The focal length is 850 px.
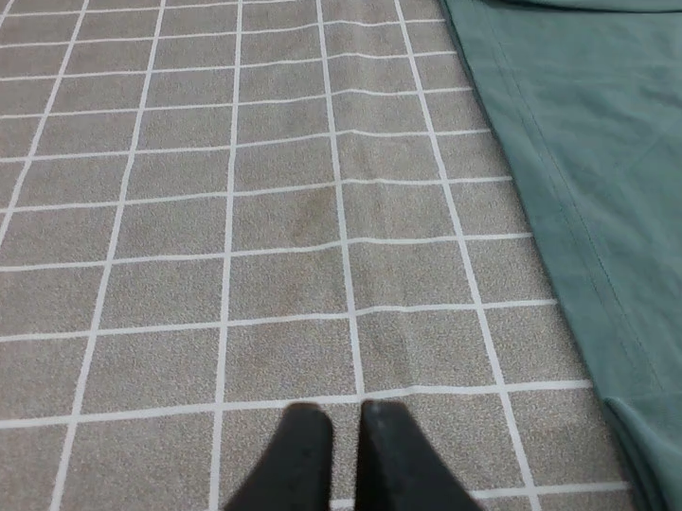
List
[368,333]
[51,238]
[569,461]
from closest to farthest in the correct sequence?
[569,461]
[368,333]
[51,238]

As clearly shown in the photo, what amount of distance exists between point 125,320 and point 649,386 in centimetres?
18.5

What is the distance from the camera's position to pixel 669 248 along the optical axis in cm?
33.4

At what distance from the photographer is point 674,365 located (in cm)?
29.1

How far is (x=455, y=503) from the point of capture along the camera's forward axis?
0.087 metres

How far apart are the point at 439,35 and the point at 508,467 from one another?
27.6 centimetres

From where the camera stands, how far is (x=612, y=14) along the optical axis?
47.4 centimetres

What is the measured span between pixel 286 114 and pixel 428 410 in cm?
18.7

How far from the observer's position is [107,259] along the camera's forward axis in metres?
0.342

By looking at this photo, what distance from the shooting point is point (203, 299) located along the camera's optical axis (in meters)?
0.323

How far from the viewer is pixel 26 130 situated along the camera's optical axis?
0.412m

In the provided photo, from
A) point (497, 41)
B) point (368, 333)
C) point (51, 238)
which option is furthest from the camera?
point (497, 41)

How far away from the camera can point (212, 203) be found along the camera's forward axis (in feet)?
1.200

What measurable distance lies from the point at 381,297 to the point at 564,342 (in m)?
0.067

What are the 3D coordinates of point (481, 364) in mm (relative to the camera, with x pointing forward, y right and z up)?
(294, 48, -38)

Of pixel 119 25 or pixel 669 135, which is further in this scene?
pixel 119 25

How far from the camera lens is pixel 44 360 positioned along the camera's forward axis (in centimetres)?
30.1

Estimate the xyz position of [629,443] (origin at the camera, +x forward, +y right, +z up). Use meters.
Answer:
(0.265, 0.088, -0.058)

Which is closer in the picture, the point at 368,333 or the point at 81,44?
the point at 368,333

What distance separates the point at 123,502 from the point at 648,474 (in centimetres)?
15.7

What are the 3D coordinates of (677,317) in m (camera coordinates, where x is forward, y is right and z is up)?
(0.307, 0.120, -0.022)

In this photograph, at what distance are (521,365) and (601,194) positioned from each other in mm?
103

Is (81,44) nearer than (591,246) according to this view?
No
